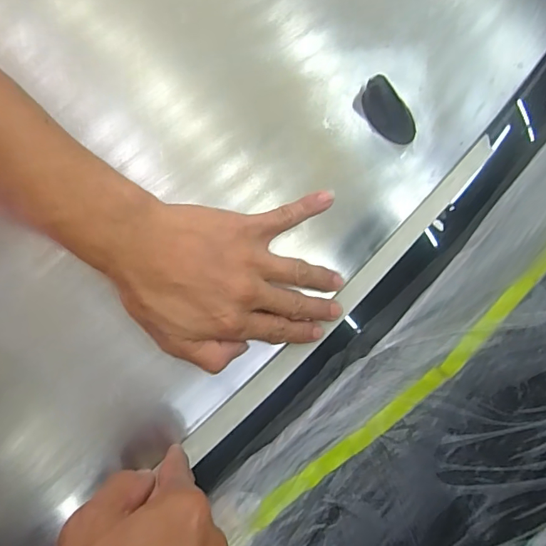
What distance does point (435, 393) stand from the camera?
1.271 ft

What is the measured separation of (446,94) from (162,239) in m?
0.314

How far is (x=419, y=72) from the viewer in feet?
1.396

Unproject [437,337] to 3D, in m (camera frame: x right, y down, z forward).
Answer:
(0.140, 0.055, 0.382)

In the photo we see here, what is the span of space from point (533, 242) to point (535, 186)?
0.051 meters

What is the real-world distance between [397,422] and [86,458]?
0.788ft

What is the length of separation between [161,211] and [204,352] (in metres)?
0.097

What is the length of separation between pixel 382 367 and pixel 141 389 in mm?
192

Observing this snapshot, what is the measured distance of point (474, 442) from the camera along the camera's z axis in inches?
15.75

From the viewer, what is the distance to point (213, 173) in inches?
14.45

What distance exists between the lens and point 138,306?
297 mm

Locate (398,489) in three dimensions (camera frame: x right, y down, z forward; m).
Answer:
(0.104, 0.179, 0.374)

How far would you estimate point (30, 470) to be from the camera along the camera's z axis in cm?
30.8

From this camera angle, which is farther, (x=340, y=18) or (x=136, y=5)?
(x=340, y=18)

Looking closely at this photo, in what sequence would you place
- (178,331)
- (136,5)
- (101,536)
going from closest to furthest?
(101,536) < (178,331) < (136,5)

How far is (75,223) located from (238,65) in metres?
0.206

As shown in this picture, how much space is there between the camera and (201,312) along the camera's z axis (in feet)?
0.960

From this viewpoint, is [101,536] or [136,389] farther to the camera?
[136,389]

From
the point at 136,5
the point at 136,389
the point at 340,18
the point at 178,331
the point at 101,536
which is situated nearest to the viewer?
the point at 101,536

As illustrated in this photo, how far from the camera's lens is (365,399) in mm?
369

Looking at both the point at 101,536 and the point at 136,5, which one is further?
the point at 136,5

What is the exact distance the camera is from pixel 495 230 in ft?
1.325

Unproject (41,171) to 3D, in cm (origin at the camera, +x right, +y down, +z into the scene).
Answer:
(-13.4, -5.9, 26.1)
